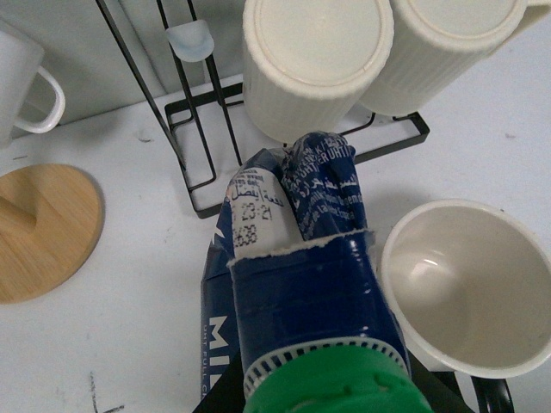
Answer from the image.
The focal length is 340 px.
Estimate how far from the lens the spot at column 180, row 397 is. Answer: 23.7cm
What is the true 3D distance from the spot at column 153, row 267 to the spot at column 498, row 395? Answer: 24.2cm
Camera-to-spot at column 302, row 125 range? Answer: 20.5cm
i need the depth for the spot at column 130, row 177 Answer: 32.0cm
Report the depth value at the spot at column 95, row 33. Answer: 26.2cm
What's the depth of the spot at column 153, row 267 in this frame? Answer: 28.1cm
Distance from camera: which is greater, the spot at column 101, row 138 or the spot at column 498, row 395? Answer: the spot at column 101, row 138
What is the distance between the spot at column 101, row 138 and the spot at column 95, row 33, measured point to point? Answer: 10.8cm
